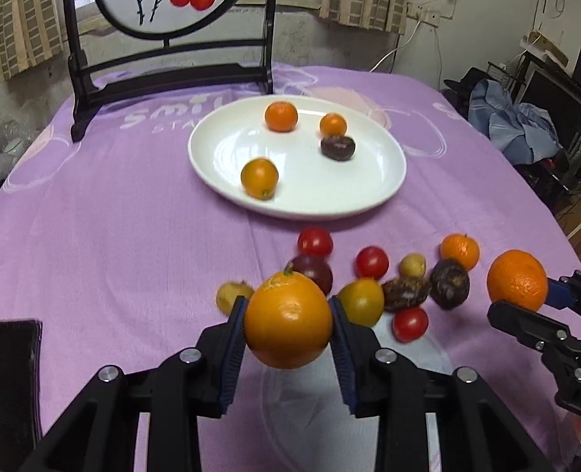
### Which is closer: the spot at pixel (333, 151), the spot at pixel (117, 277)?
the spot at pixel (117, 277)

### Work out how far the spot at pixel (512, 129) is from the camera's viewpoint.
748 mm

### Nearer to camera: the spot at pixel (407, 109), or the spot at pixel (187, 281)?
the spot at pixel (187, 281)

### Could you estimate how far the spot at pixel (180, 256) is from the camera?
226 mm

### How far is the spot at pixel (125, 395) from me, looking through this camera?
61 mm

